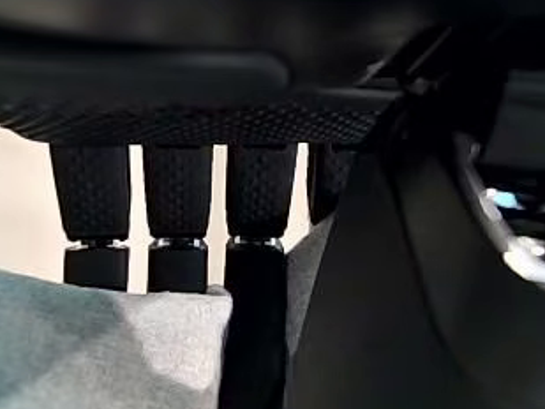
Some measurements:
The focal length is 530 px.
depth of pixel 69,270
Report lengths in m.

Depth: 0.132 meters.

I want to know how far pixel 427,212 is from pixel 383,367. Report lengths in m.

Around 0.023 meters.

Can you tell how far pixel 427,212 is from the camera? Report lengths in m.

0.068 meters, roughly.

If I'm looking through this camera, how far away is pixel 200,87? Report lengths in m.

Around 0.066 meters.

